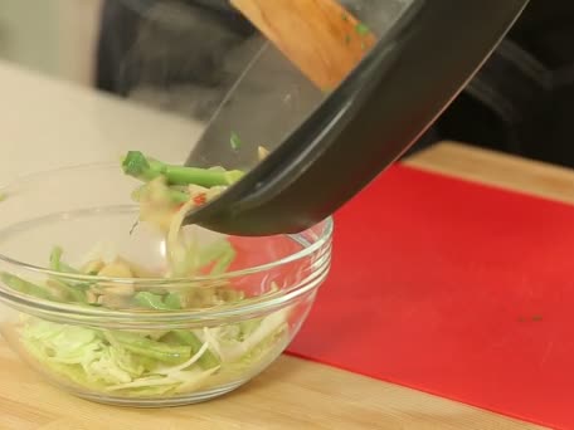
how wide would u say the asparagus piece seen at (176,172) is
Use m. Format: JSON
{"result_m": 0.010}
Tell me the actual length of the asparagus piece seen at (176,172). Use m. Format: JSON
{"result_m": 0.067}
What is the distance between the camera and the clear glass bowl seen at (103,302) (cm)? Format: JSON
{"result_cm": 95.5}
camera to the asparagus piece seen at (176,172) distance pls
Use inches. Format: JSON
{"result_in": 39.1}
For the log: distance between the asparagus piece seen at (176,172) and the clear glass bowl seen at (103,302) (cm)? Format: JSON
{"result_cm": 9.2}
